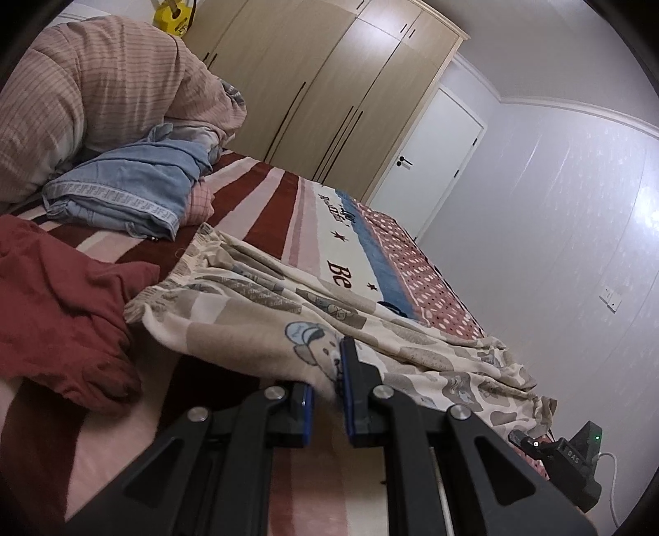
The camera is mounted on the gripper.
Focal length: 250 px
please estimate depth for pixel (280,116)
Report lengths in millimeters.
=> 1613 millimeters
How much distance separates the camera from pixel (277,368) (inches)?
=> 3.7 inches
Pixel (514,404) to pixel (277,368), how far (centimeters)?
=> 51.9 centimeters
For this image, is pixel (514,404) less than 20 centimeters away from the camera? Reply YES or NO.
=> NO
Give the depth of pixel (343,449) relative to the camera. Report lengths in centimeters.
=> 18.7 centimeters
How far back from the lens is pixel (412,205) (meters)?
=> 2.744 meters
